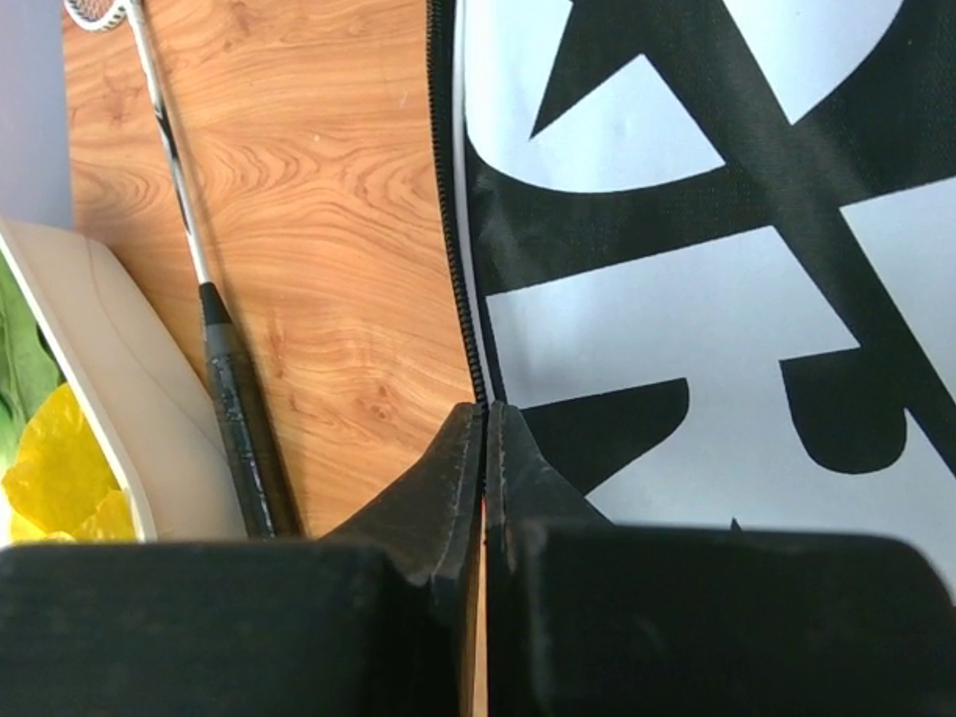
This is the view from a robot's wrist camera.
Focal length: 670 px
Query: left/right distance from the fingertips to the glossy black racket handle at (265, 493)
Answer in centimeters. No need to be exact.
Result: left: 11cm
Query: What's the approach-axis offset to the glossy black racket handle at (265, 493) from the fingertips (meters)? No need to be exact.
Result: ~0.09m
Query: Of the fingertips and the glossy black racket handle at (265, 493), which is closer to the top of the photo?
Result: the fingertips
